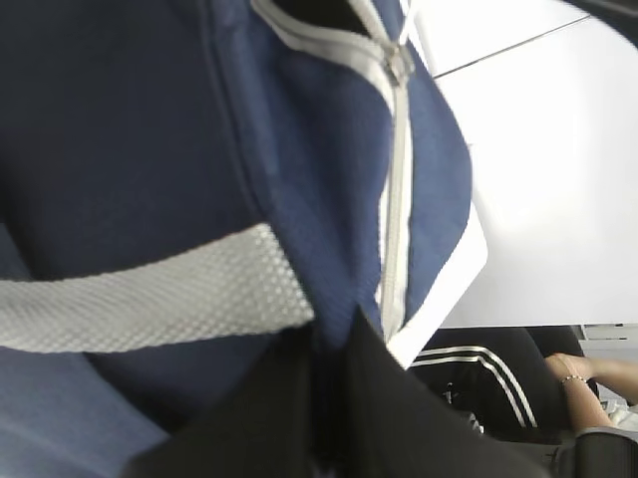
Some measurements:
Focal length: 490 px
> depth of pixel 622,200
Roughly 634 mm from the viewpoint.
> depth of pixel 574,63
Roughly 612 mm from the viewpoint.
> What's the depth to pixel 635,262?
That's 650 mm.
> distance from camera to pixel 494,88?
Maybe 674 mm.
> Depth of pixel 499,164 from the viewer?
About 704 mm from the camera.
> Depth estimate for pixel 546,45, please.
Estimated at 621 mm.
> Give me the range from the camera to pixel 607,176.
634 mm or so.
